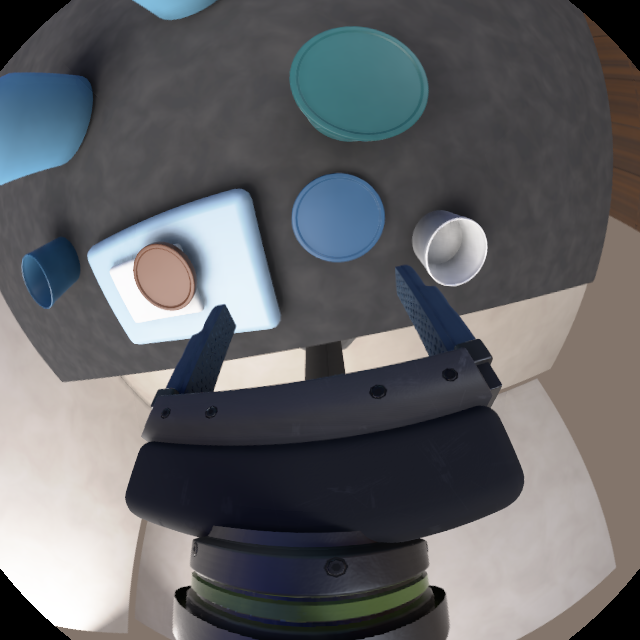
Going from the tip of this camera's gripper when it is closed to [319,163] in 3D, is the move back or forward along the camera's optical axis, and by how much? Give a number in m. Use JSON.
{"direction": "forward", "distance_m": 0.089}

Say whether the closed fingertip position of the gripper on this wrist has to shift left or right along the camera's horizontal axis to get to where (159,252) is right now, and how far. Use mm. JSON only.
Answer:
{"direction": "left", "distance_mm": 185}

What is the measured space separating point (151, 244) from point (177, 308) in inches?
3.64

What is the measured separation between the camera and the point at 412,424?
0.174 ft

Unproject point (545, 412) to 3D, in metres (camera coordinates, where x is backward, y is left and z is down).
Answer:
(-1.573, -2.257, 0.926)

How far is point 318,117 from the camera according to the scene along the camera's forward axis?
0.14m

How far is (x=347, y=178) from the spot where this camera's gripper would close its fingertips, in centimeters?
17.9

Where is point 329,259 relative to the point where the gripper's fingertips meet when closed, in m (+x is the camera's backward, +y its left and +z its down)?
(-0.154, -0.019, -0.064)

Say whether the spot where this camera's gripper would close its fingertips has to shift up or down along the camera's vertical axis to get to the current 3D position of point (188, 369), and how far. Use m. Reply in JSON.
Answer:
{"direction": "down", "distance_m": 0.039}

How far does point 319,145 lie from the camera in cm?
22.9

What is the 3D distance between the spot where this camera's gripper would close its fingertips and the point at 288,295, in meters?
0.20

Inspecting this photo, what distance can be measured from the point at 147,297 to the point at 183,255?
0.09 m

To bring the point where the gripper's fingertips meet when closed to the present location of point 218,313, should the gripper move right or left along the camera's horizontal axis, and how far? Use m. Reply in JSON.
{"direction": "left", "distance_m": 0.057}

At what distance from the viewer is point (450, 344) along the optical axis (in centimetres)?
8.4

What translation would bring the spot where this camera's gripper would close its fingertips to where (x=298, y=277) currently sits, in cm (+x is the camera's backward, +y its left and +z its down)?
(-17.8, 2.3, -4.4)

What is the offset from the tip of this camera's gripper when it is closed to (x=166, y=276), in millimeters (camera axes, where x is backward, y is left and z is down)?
(-106, 185, -40)

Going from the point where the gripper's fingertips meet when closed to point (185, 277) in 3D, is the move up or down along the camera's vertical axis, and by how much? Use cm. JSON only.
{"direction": "up", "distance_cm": 3.7}

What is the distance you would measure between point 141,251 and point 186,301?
0.09 meters

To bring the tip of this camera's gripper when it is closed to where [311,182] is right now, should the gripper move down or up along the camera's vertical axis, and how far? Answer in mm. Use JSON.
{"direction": "up", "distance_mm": 143}

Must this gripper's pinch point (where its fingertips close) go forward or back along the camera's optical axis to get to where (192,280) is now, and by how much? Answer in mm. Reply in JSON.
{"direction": "forward", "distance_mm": 110}
